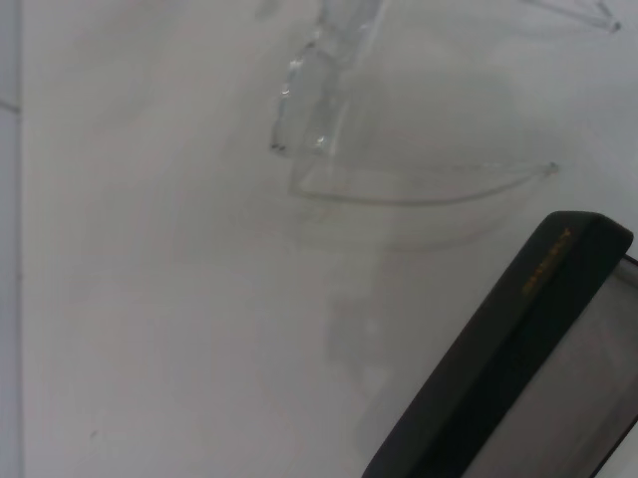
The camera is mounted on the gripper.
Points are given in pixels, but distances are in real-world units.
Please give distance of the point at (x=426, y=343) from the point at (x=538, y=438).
7.0 cm
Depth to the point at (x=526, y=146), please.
32.0 cm
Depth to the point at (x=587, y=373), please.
27.8 cm
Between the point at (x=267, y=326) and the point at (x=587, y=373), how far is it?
17.6 cm
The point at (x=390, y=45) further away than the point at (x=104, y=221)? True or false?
false
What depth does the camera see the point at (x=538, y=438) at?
28.2 cm
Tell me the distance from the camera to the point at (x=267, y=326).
36.8 cm
